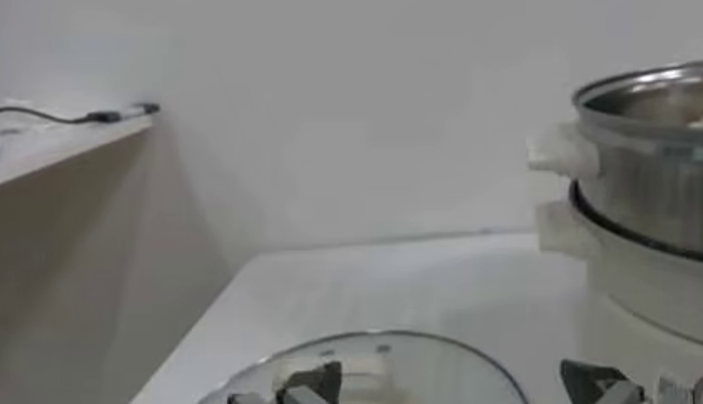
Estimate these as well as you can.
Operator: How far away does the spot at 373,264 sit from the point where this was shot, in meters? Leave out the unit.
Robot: 0.692
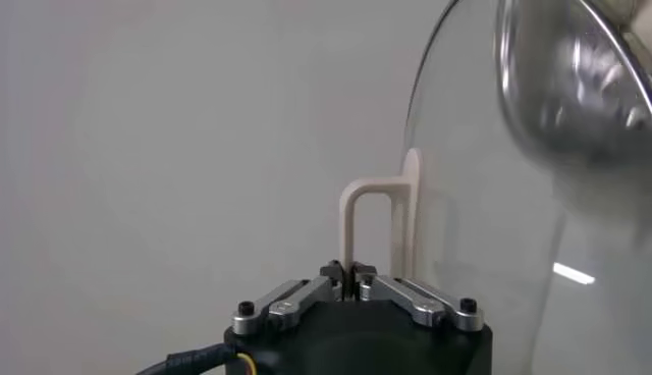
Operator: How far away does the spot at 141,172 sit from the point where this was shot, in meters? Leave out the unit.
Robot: 0.576
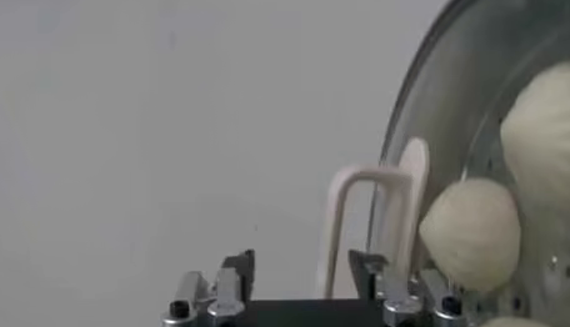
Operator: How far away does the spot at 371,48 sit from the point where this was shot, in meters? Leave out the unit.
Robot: 0.503
